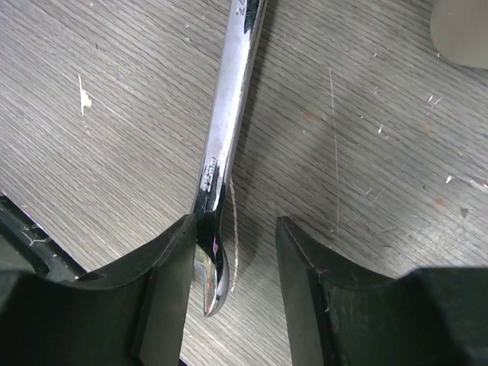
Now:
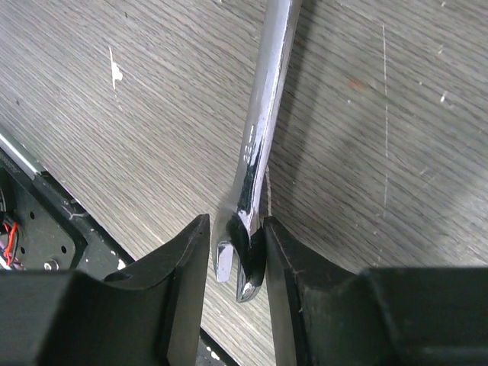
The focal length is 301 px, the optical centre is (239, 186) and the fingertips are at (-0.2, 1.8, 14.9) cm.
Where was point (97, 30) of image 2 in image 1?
[67, 59]
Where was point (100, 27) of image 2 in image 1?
[69, 56]
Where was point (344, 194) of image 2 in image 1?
[302, 213]
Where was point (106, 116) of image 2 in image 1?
[73, 141]
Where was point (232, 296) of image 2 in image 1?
[200, 314]
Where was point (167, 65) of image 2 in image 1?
[137, 94]
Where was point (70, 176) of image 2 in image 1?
[32, 201]
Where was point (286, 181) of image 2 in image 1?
[250, 202]
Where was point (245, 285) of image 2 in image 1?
[212, 301]
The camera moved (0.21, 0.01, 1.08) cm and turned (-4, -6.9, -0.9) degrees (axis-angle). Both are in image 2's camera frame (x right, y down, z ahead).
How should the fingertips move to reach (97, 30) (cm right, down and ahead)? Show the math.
Same point in image 1: (67, 59)
Lens distortion: small, but the point shifts too little to triangulate reliably
Depth by eye ≈ 17.6 cm
Right of the camera = (x - centre x) * depth / focal length = (97 - 239) * 17.6 / 301 = -8.3 cm
Down from the camera = (y - centre y) * depth / focal length = (30 - 186) * 17.6 / 301 = -9.1 cm
Offset = (right, down, depth) - fingertips = (-8.3, -9.1, 17.6) - (-0.2, 1.8, 14.9) = (-8.1, -10.9, 2.7) cm
Would closing now pinch that exact spot? no
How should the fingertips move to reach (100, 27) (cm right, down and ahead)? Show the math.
Same point in image 1: (69, 56)
Lens distortion: small
Corrected for the turn = (69, 56) rotated by (4, 6.9, 0.9) degrees = (112, 36)
Disparity in x = 112 - 100 = 12 px
Pixels from centre = 112 - 239 = -127 px
Depth = (focal length * move right - pixels from centre * move ahead) / disparity = (301 * 0.21 - (-127) * 1.08) / 12 = (63.21 - (-137.16)) / 12 = 200.37 / 12 = 16.7 cm
Right of the camera ≈ -7.9 cm
Down from the camera ≈ -8.9 cm
Offset = (right, down, depth) - fingertips = (-7.9, -8.9, 16.7) - (-0.2, 1.8, 14.9) = (-7.7, -10.7, 1.8) cm
Would closing now pinch that exact spot? no
